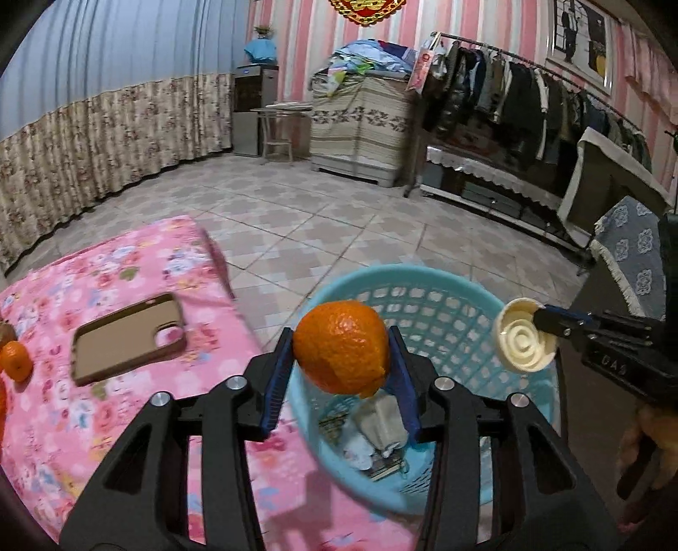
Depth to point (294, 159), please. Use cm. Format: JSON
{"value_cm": 245.0}
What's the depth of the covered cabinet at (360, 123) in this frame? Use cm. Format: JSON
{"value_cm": 175.9}
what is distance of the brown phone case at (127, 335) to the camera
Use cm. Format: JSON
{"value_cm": 19.3}
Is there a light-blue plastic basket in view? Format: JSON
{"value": true}
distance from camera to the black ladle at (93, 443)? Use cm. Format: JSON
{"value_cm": null}
